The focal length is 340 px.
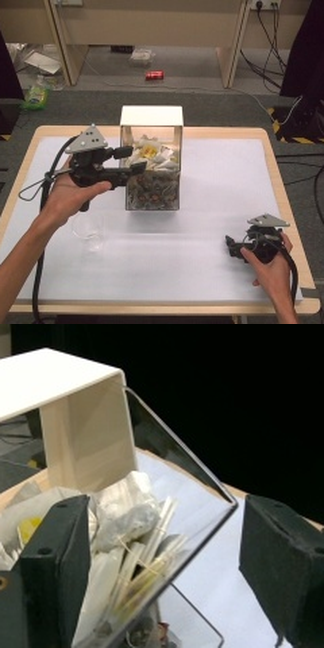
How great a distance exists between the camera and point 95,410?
22.1cm

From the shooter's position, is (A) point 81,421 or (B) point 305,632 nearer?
(B) point 305,632

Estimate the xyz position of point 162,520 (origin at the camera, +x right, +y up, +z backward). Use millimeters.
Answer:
(0, -18, -174)

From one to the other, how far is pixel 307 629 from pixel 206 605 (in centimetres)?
30.8

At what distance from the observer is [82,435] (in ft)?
0.783

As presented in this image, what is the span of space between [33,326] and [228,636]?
51.76 inches

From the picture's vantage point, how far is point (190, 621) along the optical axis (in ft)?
0.857

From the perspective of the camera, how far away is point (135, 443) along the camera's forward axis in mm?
214

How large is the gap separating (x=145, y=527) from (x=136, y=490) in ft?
0.108

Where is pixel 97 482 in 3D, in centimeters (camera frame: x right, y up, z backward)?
(-4.8, 0.2, -25.0)

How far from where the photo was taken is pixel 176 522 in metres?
0.194

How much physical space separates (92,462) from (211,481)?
3.79 inches

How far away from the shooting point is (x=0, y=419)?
0.141 m

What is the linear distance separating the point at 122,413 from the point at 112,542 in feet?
0.281

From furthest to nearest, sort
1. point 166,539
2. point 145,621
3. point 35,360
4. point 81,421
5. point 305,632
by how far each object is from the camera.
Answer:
point 145,621
point 81,421
point 35,360
point 166,539
point 305,632

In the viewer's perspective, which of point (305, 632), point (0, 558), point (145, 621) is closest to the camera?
point (305, 632)

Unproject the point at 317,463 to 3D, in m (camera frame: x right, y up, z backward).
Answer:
(0.309, 0.044, -0.711)

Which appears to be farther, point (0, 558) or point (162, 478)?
point (162, 478)

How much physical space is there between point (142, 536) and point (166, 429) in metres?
0.062

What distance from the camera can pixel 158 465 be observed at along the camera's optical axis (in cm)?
20.9

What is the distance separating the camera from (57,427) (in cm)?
24.3

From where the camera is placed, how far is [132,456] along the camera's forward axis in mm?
220

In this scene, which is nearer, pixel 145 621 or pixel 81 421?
pixel 81 421
